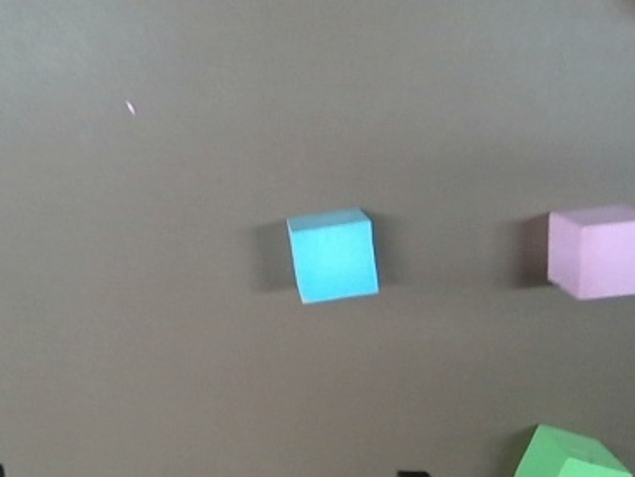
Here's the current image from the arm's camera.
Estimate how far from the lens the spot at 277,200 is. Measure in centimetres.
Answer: 57 centimetres
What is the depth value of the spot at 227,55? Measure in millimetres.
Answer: 537 millimetres
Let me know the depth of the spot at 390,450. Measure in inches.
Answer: 25 inches
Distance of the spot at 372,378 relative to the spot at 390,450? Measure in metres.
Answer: 0.08 metres
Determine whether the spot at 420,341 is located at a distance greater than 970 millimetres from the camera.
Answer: nope
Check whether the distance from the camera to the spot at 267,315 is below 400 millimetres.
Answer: nope
